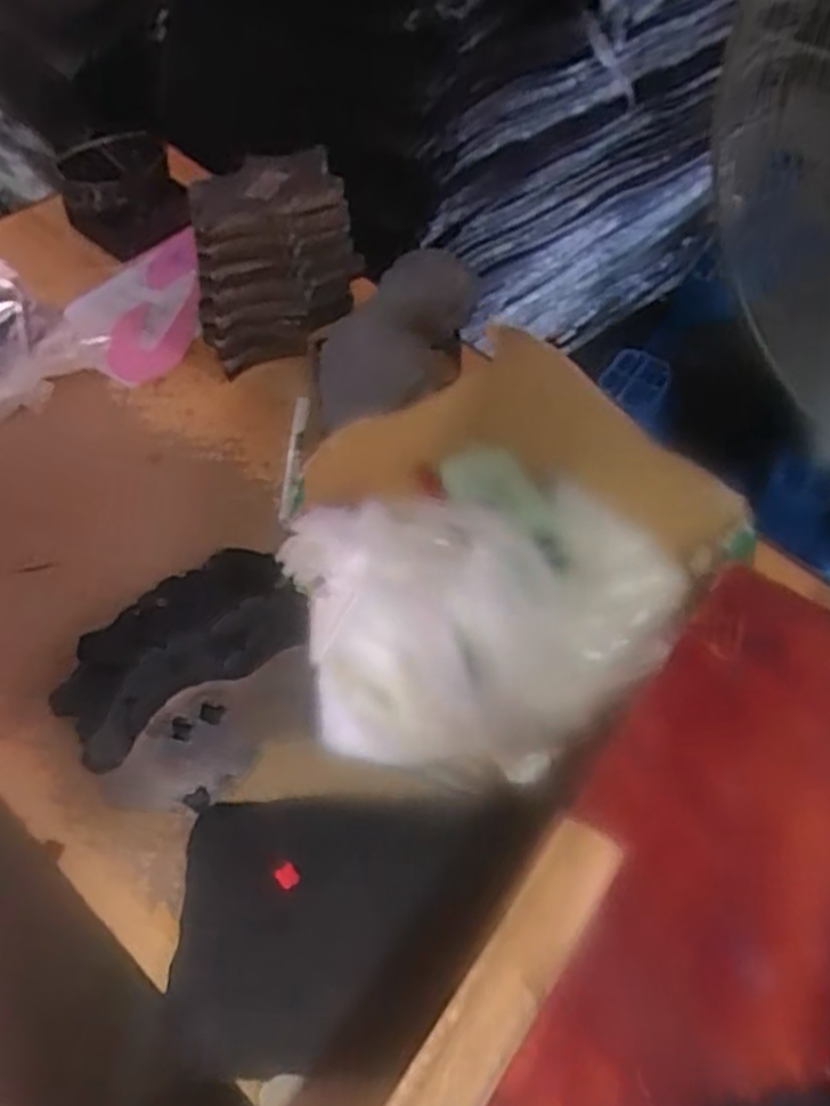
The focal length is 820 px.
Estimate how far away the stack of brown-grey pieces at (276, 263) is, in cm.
80.3
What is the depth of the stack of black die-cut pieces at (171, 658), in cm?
62.1
